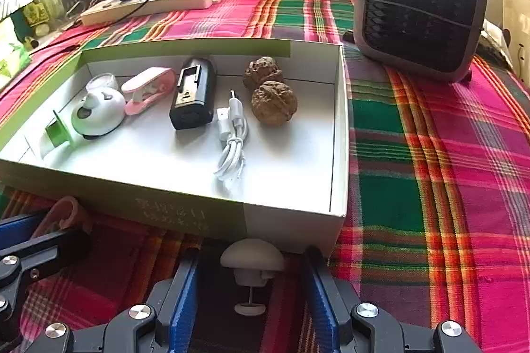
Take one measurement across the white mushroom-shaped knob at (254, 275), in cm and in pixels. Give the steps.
Physical size ≈ 2.0 cm
Edges: (235, 281), (283, 267)
Size in pixels = √((283 − 235)² + (281 − 267)²) = 50 px
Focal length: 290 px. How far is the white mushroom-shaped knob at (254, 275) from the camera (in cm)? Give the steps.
Distance from the camera = focal length × physical size ÷ size in pixels = 290 × 2.0 ÷ 50 = 11.6 cm
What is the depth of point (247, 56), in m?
0.209
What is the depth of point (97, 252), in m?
0.136
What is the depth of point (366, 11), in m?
0.203
